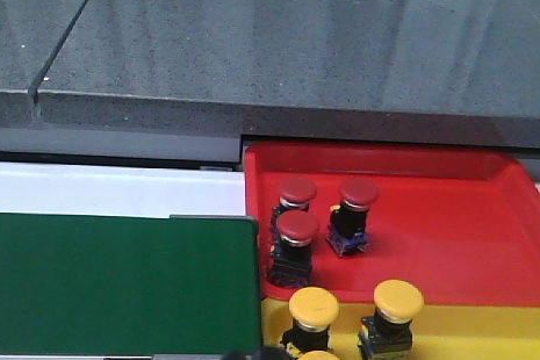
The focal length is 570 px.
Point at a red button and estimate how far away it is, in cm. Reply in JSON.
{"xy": [296, 225], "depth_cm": 49.5}
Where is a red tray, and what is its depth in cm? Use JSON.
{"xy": [462, 225], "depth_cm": 62.5}
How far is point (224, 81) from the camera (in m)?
0.65
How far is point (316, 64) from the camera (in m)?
0.70
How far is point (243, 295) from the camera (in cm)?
44.1
